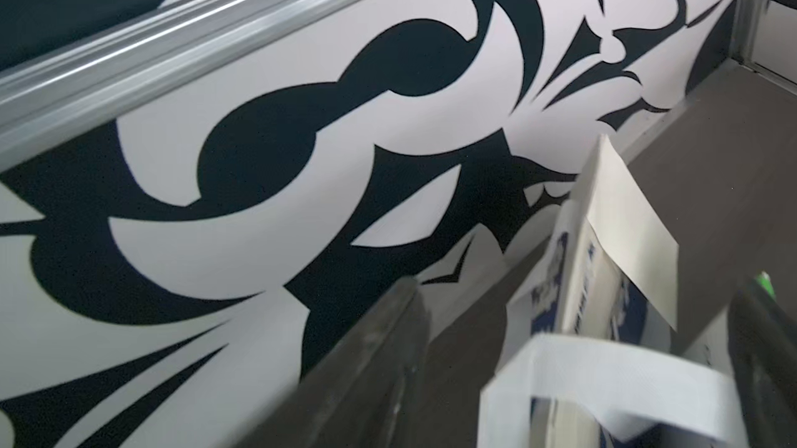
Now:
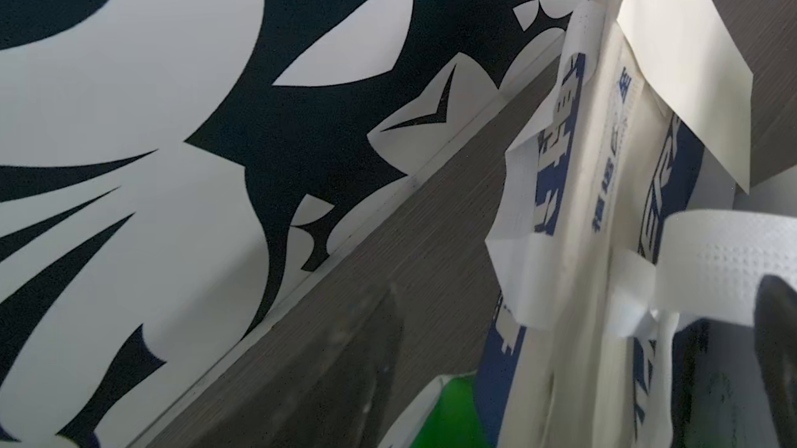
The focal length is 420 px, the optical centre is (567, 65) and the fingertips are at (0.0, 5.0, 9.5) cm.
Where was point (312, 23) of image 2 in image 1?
[388, 200]
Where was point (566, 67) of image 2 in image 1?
[555, 240]
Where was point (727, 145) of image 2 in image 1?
[662, 299]
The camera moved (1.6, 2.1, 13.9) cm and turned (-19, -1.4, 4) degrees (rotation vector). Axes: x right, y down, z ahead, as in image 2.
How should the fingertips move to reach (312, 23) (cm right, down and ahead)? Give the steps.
In image 1: (388, 200)
Lens distortion: small
Corrected for the turn = (388, 200) rotated by (19, 1.4, -4) degrees = (413, 67)
Disparity in x = 413 − 312 = 101 px
Pixels from centre = 413 − 567 = -154 px
Depth = (focal length × move right − pixels from centre × move ahead) ÷ disparity = (420 × 1.6 − (-154) × 13.9) ÷ 101 = (672 − (-2140.6)) ÷ 101 = 2812.6 ÷ 101 = 27.8 cm
Right of the camera ≈ -17.0 cm
Down from the camera ≈ -2.6 cm
Offset = (right, down, depth) − fingertips = (-17.0, -2.6, 27.8) − (0.0, 5.0, 9.5) = (-17.0, -7.6, 18.3) cm
Is that point where the fingertips would close? no
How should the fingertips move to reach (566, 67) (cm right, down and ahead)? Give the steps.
In image 1: (555, 240)
Lens distortion: small, but non-square pixels can throw off triangulation
Depth ≈ 14.3 cm
Right of the camera = (x − centre x) × depth ÷ focal length = (566 − 567) × 14.3 ÷ 420 = 0.0 cm
Down from the camera = (y − centre y) × depth ÷ focal length = (67 − 65) × 14.3 ÷ 420 = 0.1 cm
Offset = (right, down, depth) − fingertips = (0.0, 0.1, 14.3) − (0.0, 5.0, 9.5) = (0.0, -4.9, 4.8) cm
Is that point where the fingertips would close? no
